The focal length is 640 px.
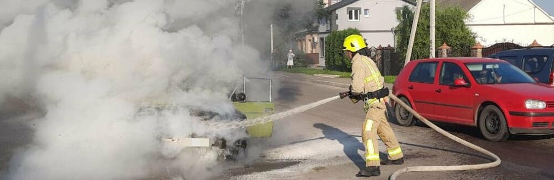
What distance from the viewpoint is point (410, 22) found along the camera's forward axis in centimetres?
2964

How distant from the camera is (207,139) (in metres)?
7.67

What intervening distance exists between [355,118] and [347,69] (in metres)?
25.9

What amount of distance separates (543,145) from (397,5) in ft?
133

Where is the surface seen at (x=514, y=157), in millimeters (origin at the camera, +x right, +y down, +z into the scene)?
(3044, 872, 7984)

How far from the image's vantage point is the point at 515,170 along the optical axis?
7.14m

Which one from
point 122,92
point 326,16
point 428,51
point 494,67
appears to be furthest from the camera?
point 326,16

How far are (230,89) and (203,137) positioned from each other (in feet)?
7.36

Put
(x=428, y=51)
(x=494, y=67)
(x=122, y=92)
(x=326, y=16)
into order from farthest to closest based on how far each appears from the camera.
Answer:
(x=326, y=16) → (x=428, y=51) → (x=494, y=67) → (x=122, y=92)

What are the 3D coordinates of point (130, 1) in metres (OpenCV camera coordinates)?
(-2.13, -1.30, 9.51)

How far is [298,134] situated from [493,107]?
332 centimetres

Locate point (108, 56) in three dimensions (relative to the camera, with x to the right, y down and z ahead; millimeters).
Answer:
(-2142, -437, 8372)

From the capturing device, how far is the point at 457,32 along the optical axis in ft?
92.0

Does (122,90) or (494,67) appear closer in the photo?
(122,90)

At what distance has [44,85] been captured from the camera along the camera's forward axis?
8.42 m

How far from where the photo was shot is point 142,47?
8508 millimetres

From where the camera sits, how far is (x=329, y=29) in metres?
48.3

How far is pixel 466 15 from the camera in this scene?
96.2ft

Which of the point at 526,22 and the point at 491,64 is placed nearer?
the point at 491,64

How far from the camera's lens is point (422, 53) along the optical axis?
90.4 feet

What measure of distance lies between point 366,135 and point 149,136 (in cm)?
257

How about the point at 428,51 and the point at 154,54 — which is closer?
the point at 154,54

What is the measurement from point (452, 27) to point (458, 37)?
51cm
